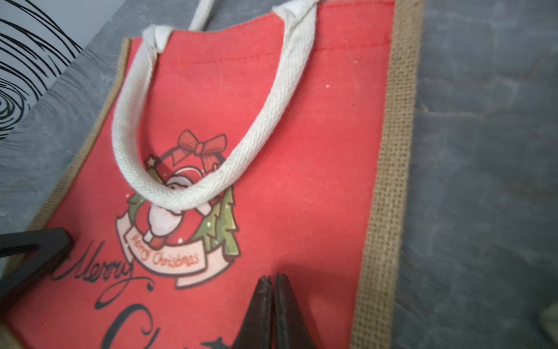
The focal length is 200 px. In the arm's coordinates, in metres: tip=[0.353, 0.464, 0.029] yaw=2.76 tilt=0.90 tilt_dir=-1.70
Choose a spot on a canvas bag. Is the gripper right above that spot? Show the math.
Canvas bag: at (154, 282)
Going straight down, the gripper lands at: (275, 285)
Offset right in the image ~ -0.078 m
Offset up in the image ~ -0.002 m
Image right, in the arm's axes = (cos(yaw), sin(yaw)) = (cos(2.76), sin(2.76)) = (-0.928, 0.372)
Image up, in the arm's axes = (-sin(yaw), cos(yaw)) = (-0.372, -0.928)
Move = offset right * image right + offset up * image up = -0.078 * (-0.928, 0.372) + (-0.002) * (-0.372, -0.928) = (0.073, -0.027) m
Target = tip + move = (0.353, 0.464) + (0.073, -0.027) = (0.426, 0.437) m
Length of the move = sqrt(0.073**2 + (-0.027)**2) = 0.078 m
Lined up (within 0.02 m)? 0.078 >= 0.02, so no
